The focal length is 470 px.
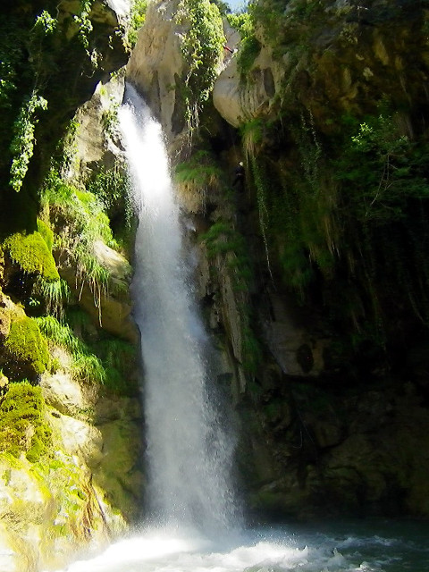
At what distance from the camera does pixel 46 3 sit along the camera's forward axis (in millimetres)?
8359

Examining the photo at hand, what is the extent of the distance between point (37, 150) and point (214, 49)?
8.85 metres

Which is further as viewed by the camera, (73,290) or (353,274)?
(353,274)

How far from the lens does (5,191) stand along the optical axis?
785 cm

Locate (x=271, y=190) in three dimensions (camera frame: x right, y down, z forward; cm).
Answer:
(139, -234, 1145)

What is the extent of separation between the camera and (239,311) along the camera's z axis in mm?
11078

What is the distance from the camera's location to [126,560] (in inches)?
261

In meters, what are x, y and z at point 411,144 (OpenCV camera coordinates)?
(3.93, -2.83, 9.30)

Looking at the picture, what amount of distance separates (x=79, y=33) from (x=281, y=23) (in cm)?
439

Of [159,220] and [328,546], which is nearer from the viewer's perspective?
[328,546]

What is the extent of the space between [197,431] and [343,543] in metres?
3.34

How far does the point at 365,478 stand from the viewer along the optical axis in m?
10.4

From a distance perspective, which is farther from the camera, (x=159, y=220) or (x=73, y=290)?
(x=159, y=220)

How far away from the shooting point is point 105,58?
933 cm

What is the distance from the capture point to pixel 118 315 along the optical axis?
370 inches

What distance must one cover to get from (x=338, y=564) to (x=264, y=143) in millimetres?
8617

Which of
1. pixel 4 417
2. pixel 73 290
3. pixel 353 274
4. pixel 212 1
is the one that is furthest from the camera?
pixel 212 1

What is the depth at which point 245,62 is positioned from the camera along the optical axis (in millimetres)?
11812

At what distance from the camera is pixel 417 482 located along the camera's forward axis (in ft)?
33.3

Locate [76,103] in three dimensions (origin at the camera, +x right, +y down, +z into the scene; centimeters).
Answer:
(-269, -355, 907)

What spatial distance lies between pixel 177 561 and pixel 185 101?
12706 mm

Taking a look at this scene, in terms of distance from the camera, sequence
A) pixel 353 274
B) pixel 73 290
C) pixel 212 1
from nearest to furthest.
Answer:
pixel 73 290, pixel 353 274, pixel 212 1

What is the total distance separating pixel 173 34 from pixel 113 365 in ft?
40.8
